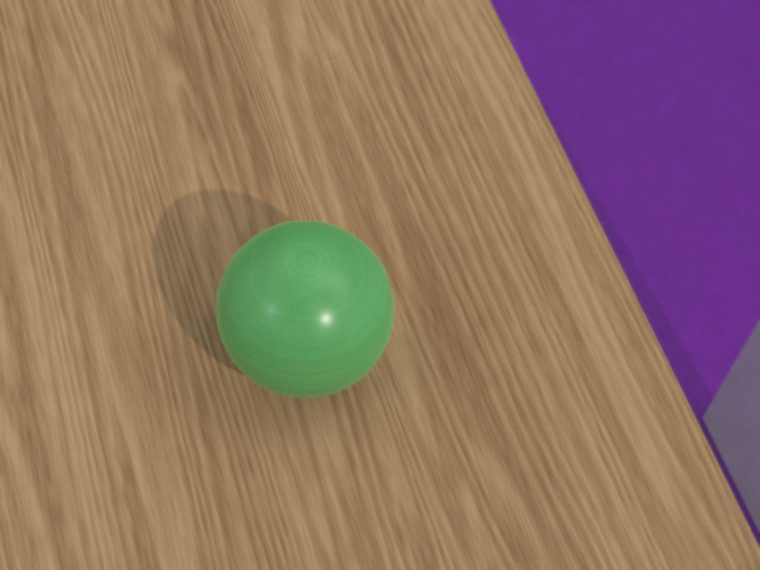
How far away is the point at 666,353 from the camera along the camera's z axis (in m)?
1.30

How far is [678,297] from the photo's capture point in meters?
1.34

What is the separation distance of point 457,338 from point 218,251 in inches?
3.52

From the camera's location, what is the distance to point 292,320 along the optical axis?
40.7cm

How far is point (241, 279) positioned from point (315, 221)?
32mm

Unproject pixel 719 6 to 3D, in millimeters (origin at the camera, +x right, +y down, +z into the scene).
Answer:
(388, -318, 1557)

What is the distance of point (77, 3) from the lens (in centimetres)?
53.8

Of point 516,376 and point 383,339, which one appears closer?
point 383,339

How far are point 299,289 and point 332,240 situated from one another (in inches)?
0.83

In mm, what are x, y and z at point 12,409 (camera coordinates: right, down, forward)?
(-119, 40, 441)

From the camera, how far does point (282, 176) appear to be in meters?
0.50

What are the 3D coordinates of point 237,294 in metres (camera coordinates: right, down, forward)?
(-0.043, 0.003, 0.415)

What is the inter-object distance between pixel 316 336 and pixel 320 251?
2.6 cm

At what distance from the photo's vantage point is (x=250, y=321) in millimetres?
412

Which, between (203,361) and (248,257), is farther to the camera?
(203,361)

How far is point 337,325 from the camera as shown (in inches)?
16.12

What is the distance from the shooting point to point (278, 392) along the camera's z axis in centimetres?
42.8

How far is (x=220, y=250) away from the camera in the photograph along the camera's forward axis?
1.572 ft

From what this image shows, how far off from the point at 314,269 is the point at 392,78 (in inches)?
5.57

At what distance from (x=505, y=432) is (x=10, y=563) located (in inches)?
6.34

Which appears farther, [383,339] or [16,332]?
[16,332]
